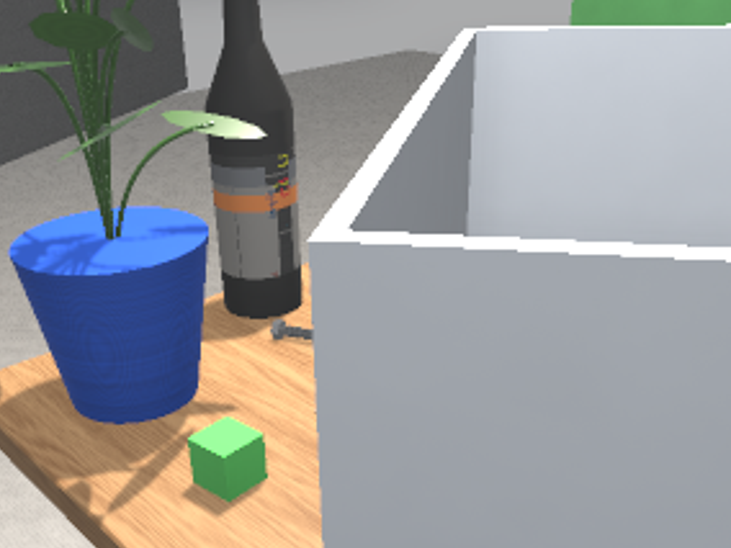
Query: What's the range from the camera to the block located at (227, 459)? In inches, please. Roughly is fine. Digits only.
Result: 21
Query: Is it the bottle located at (253, 165) or point (577, 57) that's closer to the camera?
Result: bottle located at (253, 165)
Query: Is point (593, 183) set back farther from the camera than point (178, 402)?
Result: Yes.
Query: The bottle located at (253, 165) to the block located at (227, 459), how far? In inches, please. Roughly is fine. Digits only.
Result: 12
Query: I'm checking: point (99, 394) further than 59 in from the camera?
Result: No.
